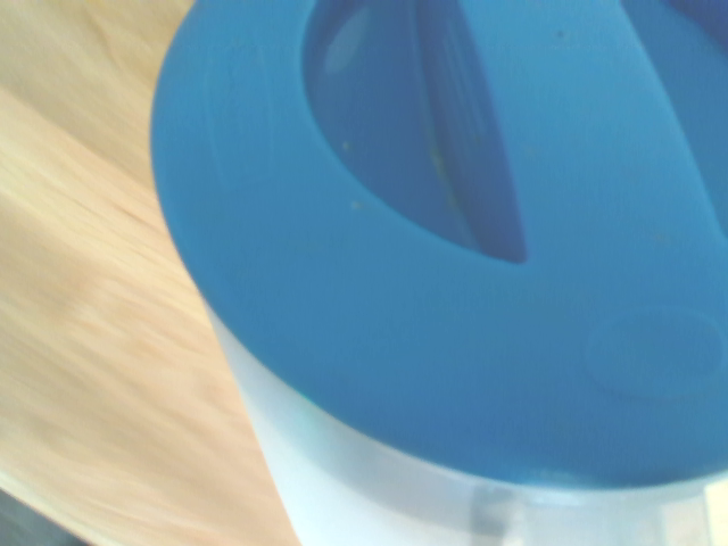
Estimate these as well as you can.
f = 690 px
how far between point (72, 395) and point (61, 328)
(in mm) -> 43 millimetres
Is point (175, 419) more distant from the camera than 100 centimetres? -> no
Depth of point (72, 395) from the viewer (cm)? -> 43.9 centimetres
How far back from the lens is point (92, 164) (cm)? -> 44.0 centimetres
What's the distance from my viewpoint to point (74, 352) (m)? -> 0.439 metres
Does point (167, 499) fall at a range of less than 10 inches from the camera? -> no
